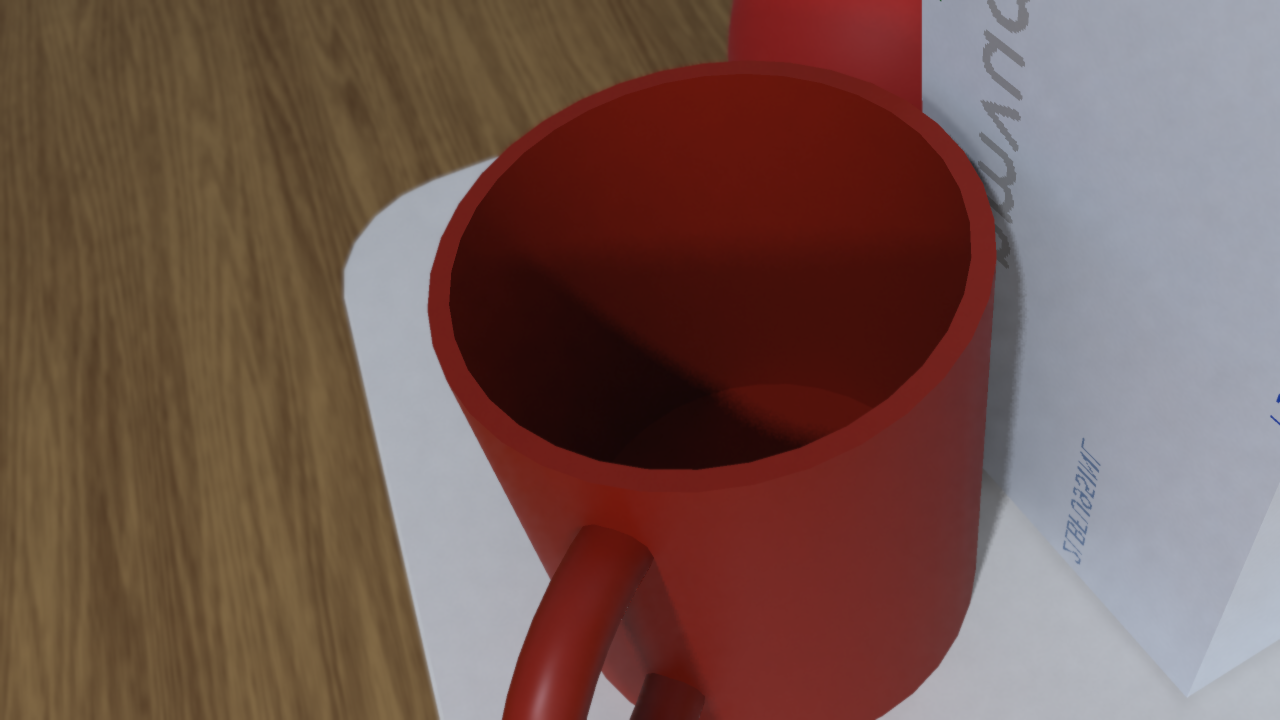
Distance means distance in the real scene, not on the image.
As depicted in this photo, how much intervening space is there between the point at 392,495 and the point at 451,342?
0.097m

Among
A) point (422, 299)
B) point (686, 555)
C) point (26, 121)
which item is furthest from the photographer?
point (26, 121)

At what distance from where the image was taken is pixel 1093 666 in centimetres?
19.9

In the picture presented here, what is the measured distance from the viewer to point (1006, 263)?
17.7cm

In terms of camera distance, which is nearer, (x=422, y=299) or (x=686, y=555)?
(x=686, y=555)

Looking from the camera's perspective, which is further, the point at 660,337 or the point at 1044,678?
the point at 660,337

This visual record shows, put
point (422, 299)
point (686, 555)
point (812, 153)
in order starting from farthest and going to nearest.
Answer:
point (422, 299) → point (812, 153) → point (686, 555)

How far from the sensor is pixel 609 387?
224 millimetres

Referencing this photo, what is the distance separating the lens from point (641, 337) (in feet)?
0.725

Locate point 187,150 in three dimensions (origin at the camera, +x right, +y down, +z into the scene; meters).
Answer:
(-0.314, -0.145, 0.847)

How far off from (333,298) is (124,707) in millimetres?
258

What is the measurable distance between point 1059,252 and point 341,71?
78.1 centimetres

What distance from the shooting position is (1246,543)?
155mm

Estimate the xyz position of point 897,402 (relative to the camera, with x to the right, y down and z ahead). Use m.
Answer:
(0.029, 0.005, 0.139)

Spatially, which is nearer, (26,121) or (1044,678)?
(1044,678)

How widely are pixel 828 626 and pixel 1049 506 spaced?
58 millimetres

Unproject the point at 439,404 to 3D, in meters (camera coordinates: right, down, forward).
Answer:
(-0.042, 0.009, 0.258)

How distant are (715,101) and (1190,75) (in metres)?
0.076

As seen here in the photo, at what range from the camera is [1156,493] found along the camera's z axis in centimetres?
17.0

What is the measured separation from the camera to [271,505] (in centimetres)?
64.8

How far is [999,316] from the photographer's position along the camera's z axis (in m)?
0.188

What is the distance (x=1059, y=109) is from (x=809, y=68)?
42 millimetres

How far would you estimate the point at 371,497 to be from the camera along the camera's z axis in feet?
2.096
